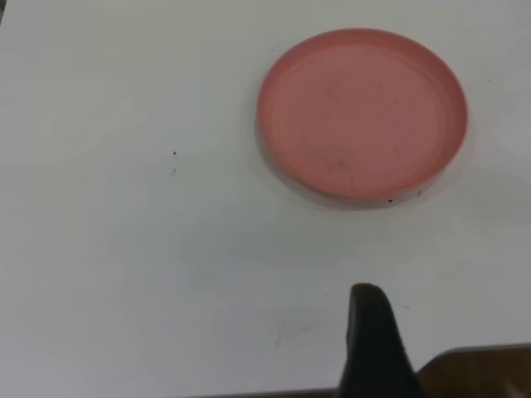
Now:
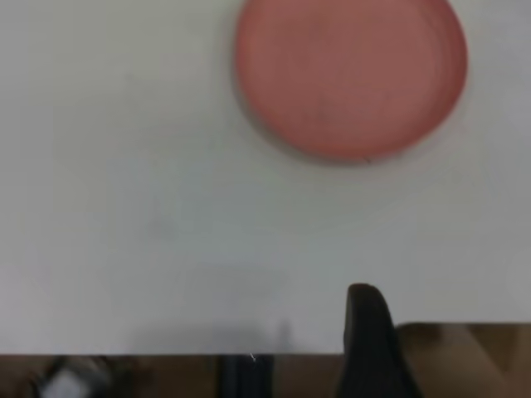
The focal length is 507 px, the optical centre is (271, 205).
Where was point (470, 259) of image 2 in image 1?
[504, 280]
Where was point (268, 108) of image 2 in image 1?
[294, 162]
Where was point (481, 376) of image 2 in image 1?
out of view
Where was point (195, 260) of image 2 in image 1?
[239, 303]
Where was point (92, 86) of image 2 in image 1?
[141, 162]
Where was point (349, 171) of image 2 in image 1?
[375, 209]
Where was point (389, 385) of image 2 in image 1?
on the gripper
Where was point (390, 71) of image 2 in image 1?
[400, 121]
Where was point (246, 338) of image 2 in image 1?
[294, 373]
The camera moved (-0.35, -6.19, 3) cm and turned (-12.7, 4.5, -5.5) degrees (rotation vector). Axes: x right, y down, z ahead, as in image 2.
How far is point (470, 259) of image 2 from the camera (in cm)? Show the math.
In image 1: (504, 280)
Lens distortion: small
Corrected for the turn = (504, 280) rotated by (12.7, -4.5, 5.5) degrees = (452, 186)
Shift in y = 186 − 259 = -73 px
Pixels from centre = 186 − 205 = -19 px
Depth = (focal length × move down − pixels from centre × move ahead) ÷ shift = (507 × (-6.19) − (-19) × 3) ÷ (-73) = (-3138.33 − (-57)) ÷ (-73) = -3081.33 ÷ (-73) = 42.2 cm
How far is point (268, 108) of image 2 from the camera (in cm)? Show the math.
In image 1: (294, 162)
Lens distortion: small
Corrected for the turn = (294, 162) rotated by (12.7, -4.5, 5.5) degrees = (264, 45)
Shift in y = 45 − 108 = -63 px
Pixels from centre = 45 − 205 = -160 px
Depth = (focal length × move down − pixels from centre × move ahead) ÷ shift = (507 × (-6.19) − (-160) × 3) ÷ (-63) = (-3138.33 − (-480)) ÷ (-63) = -2658.33 ÷ (-63) = 42.2 cm
